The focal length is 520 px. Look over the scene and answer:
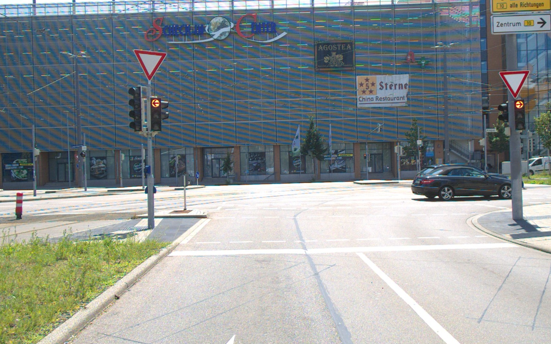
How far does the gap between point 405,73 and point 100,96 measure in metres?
40.8

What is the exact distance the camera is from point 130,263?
8.19 metres

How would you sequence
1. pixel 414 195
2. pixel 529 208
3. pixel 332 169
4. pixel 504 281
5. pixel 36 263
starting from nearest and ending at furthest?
1. pixel 504 281
2. pixel 36 263
3. pixel 529 208
4. pixel 414 195
5. pixel 332 169

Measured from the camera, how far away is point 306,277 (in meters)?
7.48

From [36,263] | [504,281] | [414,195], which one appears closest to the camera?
[504,281]

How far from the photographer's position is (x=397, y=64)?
68469mm

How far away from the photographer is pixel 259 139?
69169mm

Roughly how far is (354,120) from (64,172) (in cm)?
4049

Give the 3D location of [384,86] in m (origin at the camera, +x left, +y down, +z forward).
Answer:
(-14.52, -10.85, 68.57)

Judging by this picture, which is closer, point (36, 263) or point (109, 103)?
point (36, 263)

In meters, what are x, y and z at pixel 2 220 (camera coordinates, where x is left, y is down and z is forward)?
(8.97, 1.51, 17.18)

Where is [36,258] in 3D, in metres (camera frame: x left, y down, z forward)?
(3.77, 1.30, 8.25)

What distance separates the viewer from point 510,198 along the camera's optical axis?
72.2 ft

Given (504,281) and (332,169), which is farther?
(332,169)

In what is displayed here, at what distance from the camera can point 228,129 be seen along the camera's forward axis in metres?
69.3

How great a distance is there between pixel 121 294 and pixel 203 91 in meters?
64.4

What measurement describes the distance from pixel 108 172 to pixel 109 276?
66.3 metres

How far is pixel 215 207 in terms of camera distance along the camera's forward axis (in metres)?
20.2

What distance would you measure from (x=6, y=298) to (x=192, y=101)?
6463 cm

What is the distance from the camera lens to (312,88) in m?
68.9

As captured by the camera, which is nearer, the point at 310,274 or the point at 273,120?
the point at 310,274

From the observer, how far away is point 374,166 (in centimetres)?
7138

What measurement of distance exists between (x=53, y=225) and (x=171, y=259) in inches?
285
